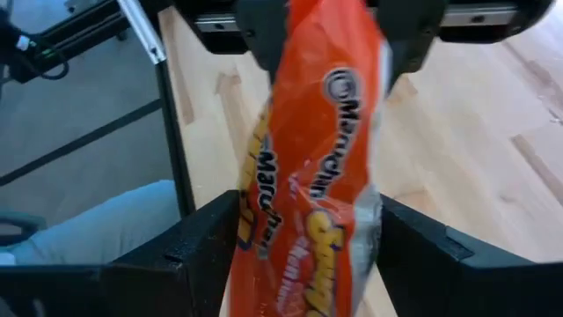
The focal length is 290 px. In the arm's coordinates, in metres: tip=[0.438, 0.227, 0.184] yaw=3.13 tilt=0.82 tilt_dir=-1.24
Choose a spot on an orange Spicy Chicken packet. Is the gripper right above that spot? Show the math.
Orange Spicy Chicken packet: at (310, 224)
Spot straight below the gripper: (306, 207)
Offset right in the picture ≈ 0.007 m
Offset up in the picture ≈ -0.011 m
Picture right, in the arm's axes = (cos(yaw), sin(yaw)) = (cos(3.13), sin(3.13)) = (-1.000, 0.012)
Picture up, in the arm's axes = (-sin(yaw), cos(yaw)) = (-0.012, -1.000)
Move = offset right * picture right + offset up * picture up = 0.007 * (-1.000, 0.012) + (-0.011) * (-0.012, -1.000) = (-0.007, 0.011) m
New position = tip + move = (0.438, 0.227) + (-0.007, 0.011) = (0.431, 0.238) m
Length of the move = sqrt((-0.007)^2 + 0.011^2) = 0.013 m
Lined up (within 0.02 m)? 0.013 < 0.02, so yes
